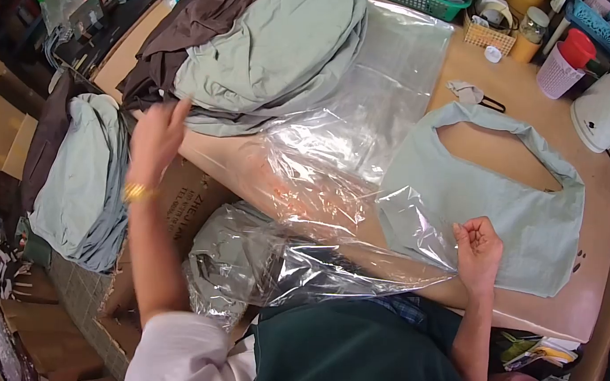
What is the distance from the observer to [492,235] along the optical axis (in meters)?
0.307

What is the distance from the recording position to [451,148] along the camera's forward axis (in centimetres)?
43.9

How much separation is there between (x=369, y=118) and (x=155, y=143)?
0.341 metres

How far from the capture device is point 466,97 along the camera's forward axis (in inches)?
16.71

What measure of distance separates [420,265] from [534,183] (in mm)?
365

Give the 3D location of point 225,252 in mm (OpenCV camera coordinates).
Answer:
(-277, 217, 905)

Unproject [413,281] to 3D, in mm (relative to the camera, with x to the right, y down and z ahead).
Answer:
(160, 142, 375)

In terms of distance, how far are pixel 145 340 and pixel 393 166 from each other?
0.401 meters

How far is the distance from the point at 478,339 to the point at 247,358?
0.318 meters

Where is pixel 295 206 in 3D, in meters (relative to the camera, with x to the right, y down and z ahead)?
(-0.015, 0.025, 0.426)

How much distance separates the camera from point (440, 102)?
0.442 metres

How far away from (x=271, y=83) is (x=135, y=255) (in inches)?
12.67

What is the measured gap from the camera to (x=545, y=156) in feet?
1.117

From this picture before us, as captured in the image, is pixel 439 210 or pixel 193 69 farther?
pixel 193 69

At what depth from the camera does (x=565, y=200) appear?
1.027 feet

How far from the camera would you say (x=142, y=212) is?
0.291 metres

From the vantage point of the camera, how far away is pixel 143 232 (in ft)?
0.964

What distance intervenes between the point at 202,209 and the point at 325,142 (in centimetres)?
66.5

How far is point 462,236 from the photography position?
1.103 ft
